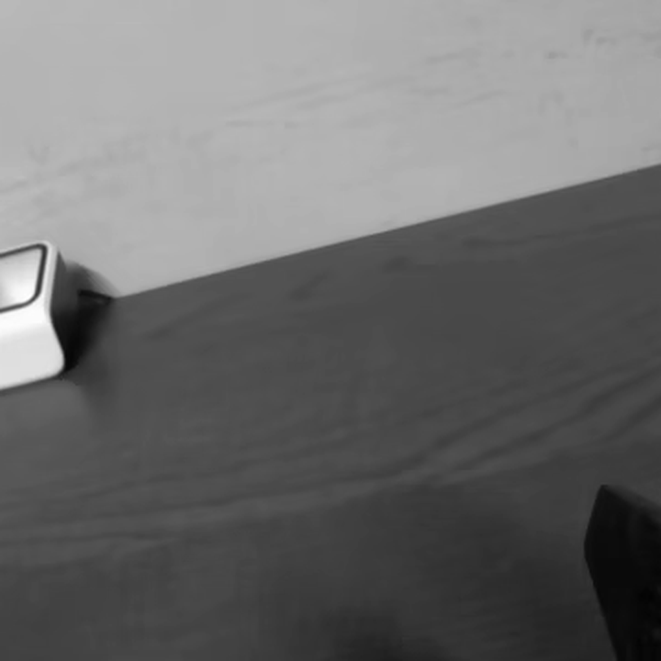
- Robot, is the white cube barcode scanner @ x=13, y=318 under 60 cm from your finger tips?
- Yes.
